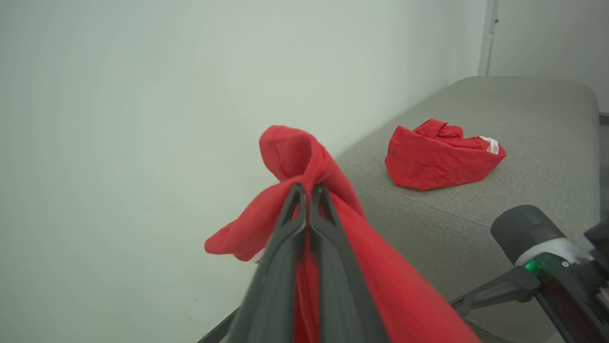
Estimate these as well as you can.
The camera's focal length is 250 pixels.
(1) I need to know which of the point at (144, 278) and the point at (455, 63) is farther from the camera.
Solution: point at (455, 63)
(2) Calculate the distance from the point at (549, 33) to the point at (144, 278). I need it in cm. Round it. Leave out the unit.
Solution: 168
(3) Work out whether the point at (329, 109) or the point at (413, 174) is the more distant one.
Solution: point at (329, 109)
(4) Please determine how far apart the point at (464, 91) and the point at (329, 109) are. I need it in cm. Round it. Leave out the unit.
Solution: 64
